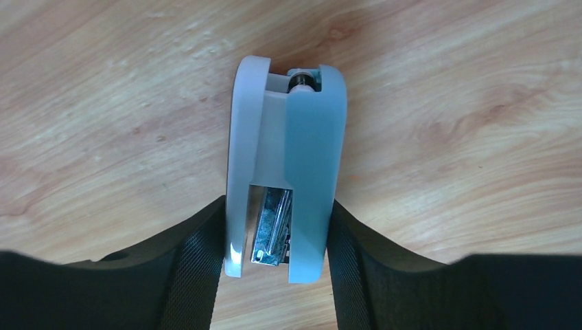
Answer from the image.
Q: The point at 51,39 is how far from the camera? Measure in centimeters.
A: The camera is 11.4 centimeters from the point at 51,39.
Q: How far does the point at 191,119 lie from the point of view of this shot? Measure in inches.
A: Roughly 5.1 inches.
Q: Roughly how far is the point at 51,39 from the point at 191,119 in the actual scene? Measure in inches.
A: Roughly 2.3 inches.
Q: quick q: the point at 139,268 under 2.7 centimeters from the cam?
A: no
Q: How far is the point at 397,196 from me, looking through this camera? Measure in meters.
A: Looks like 0.146 meters.
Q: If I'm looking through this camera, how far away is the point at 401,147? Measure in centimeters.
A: It's roughly 13.0 centimeters from the lens.
